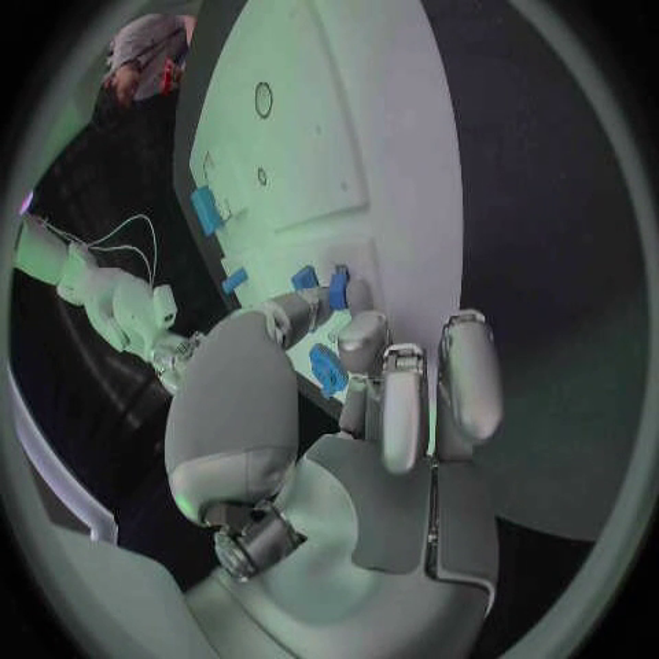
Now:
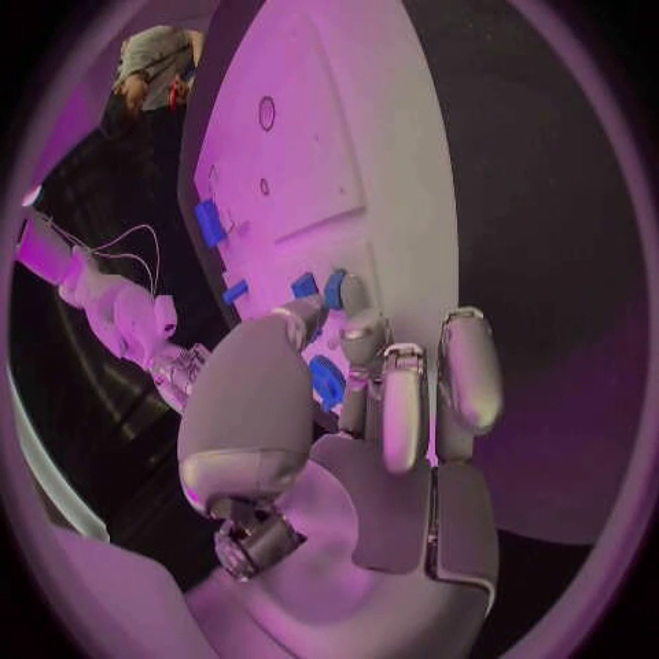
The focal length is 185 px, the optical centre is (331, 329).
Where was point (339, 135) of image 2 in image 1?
[341, 126]
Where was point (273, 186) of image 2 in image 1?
[272, 175]
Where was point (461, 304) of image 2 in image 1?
[463, 305]
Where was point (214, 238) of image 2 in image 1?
[212, 225]
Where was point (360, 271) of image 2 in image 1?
[362, 267]
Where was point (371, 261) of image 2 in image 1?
[373, 258]
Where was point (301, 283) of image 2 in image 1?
[301, 276]
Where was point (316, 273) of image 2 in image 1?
[316, 267]
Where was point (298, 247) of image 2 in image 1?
[298, 239]
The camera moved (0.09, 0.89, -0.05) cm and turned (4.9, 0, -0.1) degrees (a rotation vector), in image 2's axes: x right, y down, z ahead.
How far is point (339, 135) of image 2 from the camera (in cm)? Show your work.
Match in image 1: (341, 126)
Lens distortion: too large to triangulate
Depth by eye ≈ 8.2 cm
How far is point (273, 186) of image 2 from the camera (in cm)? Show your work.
Match in image 1: (272, 175)
Lens distortion: too large to triangulate
Depth by eye ≈ 13.1 cm
